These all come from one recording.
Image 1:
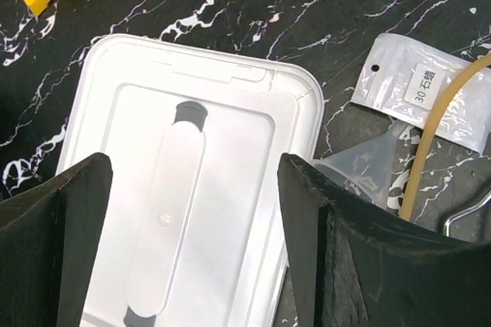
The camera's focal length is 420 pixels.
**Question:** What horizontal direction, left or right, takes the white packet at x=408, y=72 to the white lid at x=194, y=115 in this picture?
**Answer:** Left

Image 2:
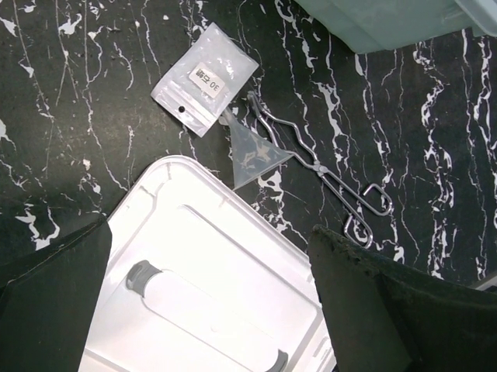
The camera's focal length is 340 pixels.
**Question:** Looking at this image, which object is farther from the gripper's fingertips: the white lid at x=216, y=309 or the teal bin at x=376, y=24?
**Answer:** The teal bin

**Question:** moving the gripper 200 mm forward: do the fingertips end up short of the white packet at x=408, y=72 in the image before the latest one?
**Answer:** No

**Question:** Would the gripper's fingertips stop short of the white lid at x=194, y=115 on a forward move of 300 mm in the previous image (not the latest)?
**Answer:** No

